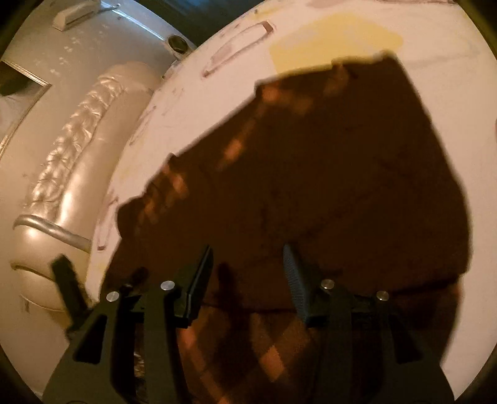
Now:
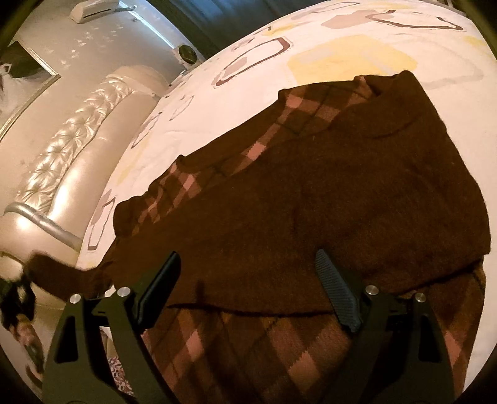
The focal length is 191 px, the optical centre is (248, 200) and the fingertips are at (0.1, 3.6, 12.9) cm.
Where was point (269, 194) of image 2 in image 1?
[242, 193]
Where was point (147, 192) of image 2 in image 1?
[143, 192]
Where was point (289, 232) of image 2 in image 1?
[259, 230]
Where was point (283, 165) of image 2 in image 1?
[255, 162]
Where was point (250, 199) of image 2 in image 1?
[226, 198]
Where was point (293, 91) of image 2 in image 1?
[269, 82]
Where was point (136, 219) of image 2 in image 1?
[136, 220]
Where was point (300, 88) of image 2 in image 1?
[276, 78]
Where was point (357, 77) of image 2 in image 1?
[335, 61]
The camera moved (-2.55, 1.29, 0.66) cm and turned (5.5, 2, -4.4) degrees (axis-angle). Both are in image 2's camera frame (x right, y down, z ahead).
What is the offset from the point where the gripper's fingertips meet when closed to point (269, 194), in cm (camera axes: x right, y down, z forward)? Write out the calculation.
Same point in image 1: (242, 193)
Lens distortion: small
Corrected for the turn = (242, 193) rotated by (-5.5, -2, 4.4) degrees = (235, 211)
Disparity in x = 235 − 269 = -34 px
Pixels from centre = 235 − 248 = -13 px
Depth = (focal length × move right − pixels from centre × move ahead) / disparity = (191 × (-2.55) − (-13) × 0.66) / (-34) = (-487.05 − (-8.58)) / (-34) = -478.47 / (-34) = 14.1 cm
Right of the camera = (x − centre x) × depth / focal length = (269 − 248) × 14.1 / 191 = 1.6 cm
Down from the camera = (y − centre y) × depth / focal length = (194 − 200) × 14.1 / 191 = -0.4 cm
From the fingertips = (right, down, depth) − fingertips = (1.6, -0.4, 14.1) − (0.1, 3.6, 12.9) = (1.5, -4.0, 1.2) cm
Between the fingers? no
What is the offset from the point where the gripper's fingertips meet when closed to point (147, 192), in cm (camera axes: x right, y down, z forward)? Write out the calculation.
Same point in image 1: (143, 192)
Lens distortion: too large to triangulate
Depth ≈ 30.1 cm
Right of the camera ≈ -17.7 cm
Down from the camera ≈ -1.4 cm
From the fingertips = (right, down, depth) − fingertips = (-17.7, -1.4, 30.1) − (0.1, 3.6, 12.9) = (-17.8, -5.0, 17.2) cm
Between the fingers? no
